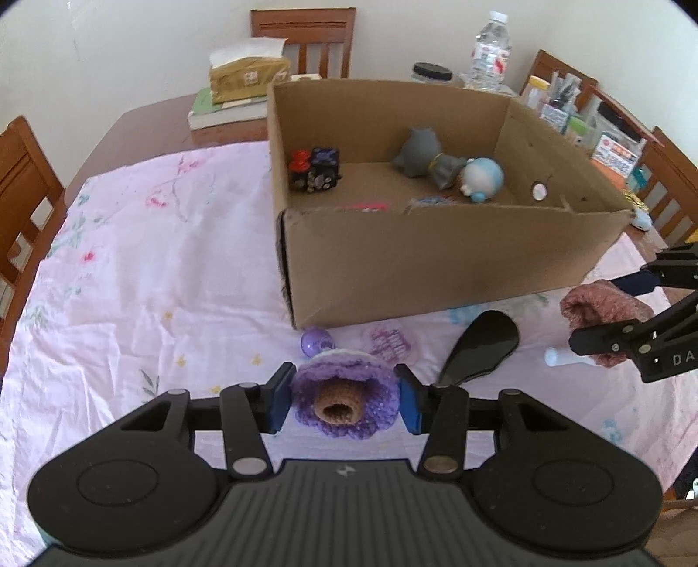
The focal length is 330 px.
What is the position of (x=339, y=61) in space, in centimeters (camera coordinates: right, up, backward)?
(-2.3, 88.7, -101.4)

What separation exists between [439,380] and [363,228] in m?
0.11

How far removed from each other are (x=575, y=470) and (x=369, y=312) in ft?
0.57

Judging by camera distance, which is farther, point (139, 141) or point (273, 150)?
point (139, 141)

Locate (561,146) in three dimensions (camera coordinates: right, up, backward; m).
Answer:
(0.223, 0.152, -0.257)

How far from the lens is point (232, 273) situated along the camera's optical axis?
0.817ft

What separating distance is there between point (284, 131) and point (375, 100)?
0.328 ft

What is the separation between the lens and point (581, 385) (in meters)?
0.21

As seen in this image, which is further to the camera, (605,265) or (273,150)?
(605,265)

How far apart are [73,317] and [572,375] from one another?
42.3 centimetres

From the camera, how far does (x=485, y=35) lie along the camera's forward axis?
1.226 ft

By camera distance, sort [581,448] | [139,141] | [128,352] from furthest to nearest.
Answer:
[139,141] > [128,352] > [581,448]

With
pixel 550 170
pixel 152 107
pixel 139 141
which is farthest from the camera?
pixel 152 107

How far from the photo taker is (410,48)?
3.439 feet

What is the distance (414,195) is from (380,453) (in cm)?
25.3

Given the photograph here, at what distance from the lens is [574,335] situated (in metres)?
0.17

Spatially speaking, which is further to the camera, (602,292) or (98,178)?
(98,178)

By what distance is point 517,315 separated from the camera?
0.24 m

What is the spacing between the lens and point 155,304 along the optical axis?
0.22 m

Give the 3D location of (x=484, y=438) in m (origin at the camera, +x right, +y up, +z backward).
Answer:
(0.090, -0.094, -0.184)

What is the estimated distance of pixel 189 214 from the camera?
0.936ft

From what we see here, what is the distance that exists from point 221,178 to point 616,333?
0.37m

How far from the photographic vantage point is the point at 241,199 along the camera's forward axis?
303 mm
